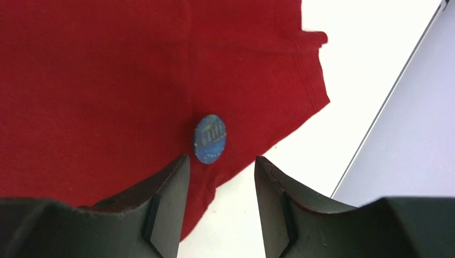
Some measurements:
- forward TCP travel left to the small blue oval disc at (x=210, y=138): 4 cm
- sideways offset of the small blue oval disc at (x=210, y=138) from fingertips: Left: 1 cm
